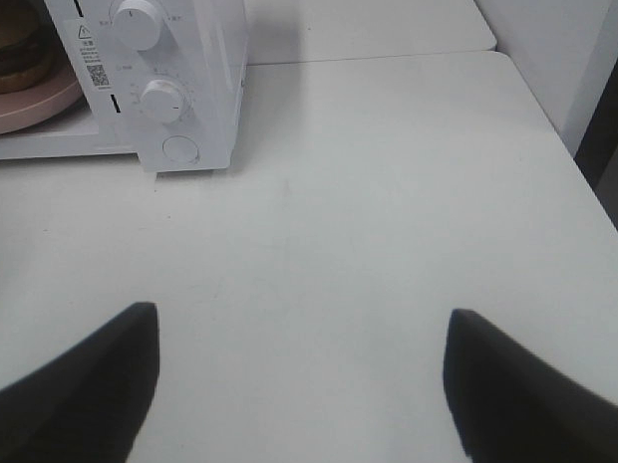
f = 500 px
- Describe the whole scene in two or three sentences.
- A mostly empty, pale grey-white surface fills most of the view, with two dark, blurry gripper fingers reaching in from the lower left and lower right. At the upper left is a light grey panel with round knobs and a small printed code, next to part of a brownish-pink round item with something dark brown on it. A light wall or raised edge runs along the back and right.
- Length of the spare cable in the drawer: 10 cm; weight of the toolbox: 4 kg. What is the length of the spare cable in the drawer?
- The spare cable in the drawer is 10 cm long.
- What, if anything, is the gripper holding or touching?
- The gripper isn't holding or touching anything.
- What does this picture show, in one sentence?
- It shows a gripper's view of a bare, pale surface, with a light grey knobbed panel and part of a brownish round item at the upper left.
- What's the depth to point [332, 306]? Tell me briefly.
- Looks like 41.9 centimeters.
